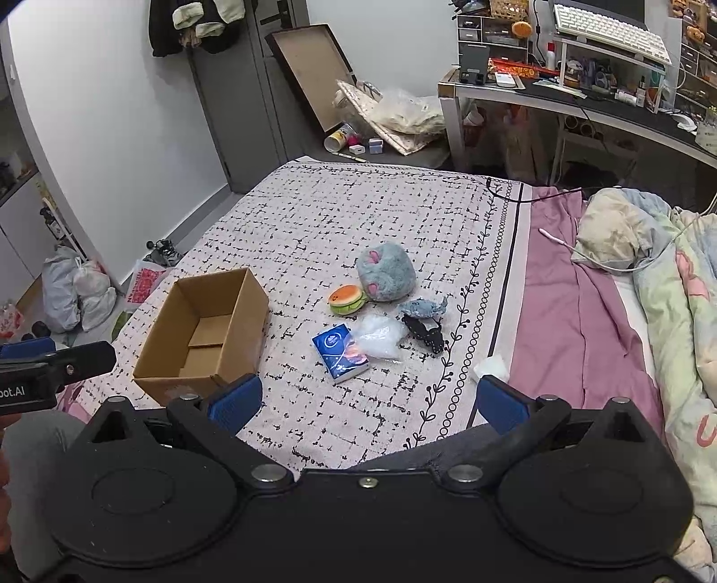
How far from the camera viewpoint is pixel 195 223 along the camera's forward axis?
165.1 cm

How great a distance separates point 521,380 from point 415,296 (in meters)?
0.198

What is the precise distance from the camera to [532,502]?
4.4 cm

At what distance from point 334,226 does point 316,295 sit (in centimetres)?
19.2

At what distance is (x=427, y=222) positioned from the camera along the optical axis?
2.089ft

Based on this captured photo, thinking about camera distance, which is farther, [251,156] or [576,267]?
[251,156]

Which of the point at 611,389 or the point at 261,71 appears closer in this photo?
the point at 611,389

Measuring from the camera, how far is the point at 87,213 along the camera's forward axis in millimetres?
1062

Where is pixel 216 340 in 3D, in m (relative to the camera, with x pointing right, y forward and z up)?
(-0.250, 0.512, -0.073)

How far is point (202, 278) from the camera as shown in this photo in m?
0.499

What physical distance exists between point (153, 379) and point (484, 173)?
1.056 metres

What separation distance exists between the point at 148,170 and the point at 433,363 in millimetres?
1614

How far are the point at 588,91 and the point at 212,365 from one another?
1.107 meters

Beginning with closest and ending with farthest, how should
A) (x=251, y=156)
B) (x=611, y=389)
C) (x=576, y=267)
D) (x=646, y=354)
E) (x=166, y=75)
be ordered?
1. (x=611, y=389)
2. (x=646, y=354)
3. (x=576, y=267)
4. (x=166, y=75)
5. (x=251, y=156)

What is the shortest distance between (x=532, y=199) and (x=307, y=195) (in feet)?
1.727

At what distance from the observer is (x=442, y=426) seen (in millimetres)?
380

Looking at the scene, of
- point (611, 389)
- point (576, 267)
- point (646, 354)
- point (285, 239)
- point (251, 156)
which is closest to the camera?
point (611, 389)

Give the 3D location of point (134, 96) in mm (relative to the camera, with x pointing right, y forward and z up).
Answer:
(-1090, 1067, 934)

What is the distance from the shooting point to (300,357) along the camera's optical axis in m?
0.461

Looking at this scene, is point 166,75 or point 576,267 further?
point 166,75

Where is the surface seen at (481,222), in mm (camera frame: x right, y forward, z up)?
(222, 618, 144)

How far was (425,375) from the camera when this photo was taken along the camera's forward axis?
42.5cm

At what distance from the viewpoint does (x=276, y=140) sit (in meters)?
1.494
